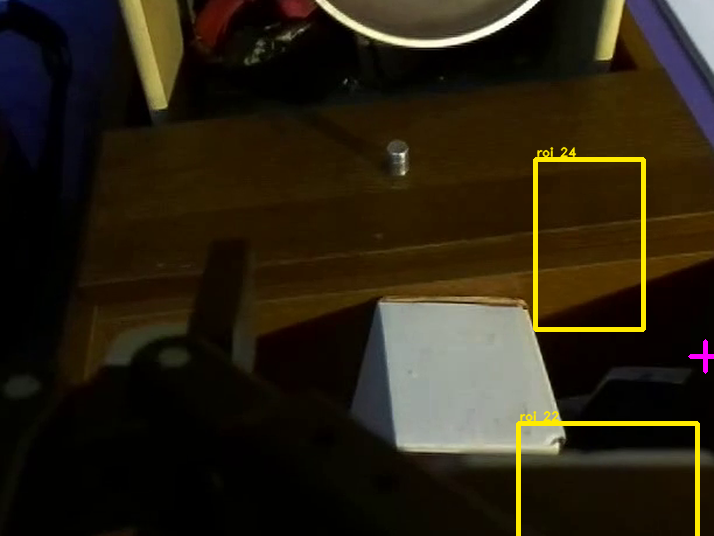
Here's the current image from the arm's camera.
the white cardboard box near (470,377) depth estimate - 41.9 centimetres
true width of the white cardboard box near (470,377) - 9.8 centimetres
